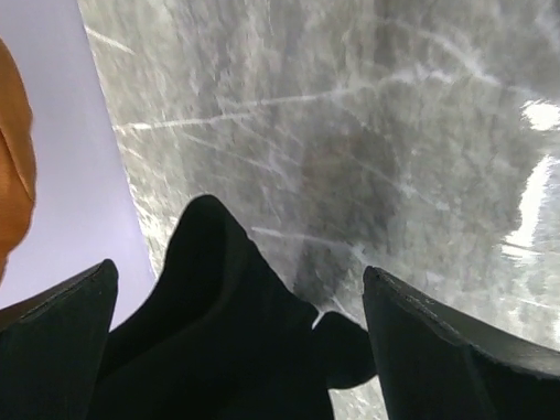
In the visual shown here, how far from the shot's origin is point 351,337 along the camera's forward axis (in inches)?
13.36

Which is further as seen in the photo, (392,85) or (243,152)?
(243,152)

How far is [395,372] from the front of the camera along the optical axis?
0.115 meters

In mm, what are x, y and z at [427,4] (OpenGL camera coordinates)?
(73, 102, -221)

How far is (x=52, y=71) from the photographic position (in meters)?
0.371

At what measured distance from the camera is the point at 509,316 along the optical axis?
0.892 ft

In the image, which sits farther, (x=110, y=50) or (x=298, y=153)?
(x=110, y=50)

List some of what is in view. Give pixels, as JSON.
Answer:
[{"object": "underwear", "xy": [225, 385]}]

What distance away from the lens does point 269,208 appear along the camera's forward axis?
35.0 cm

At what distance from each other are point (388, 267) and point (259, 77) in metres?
0.160

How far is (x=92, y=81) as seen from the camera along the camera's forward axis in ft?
1.314

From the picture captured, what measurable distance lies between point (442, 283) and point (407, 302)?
0.198 m

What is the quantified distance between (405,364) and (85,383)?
88mm

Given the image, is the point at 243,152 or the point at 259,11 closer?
the point at 259,11

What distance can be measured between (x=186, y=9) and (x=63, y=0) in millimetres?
137

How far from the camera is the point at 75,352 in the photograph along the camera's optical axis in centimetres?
11.1

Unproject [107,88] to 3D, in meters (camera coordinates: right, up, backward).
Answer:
(-0.163, 0.114, -0.401)

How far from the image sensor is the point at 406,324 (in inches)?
4.25
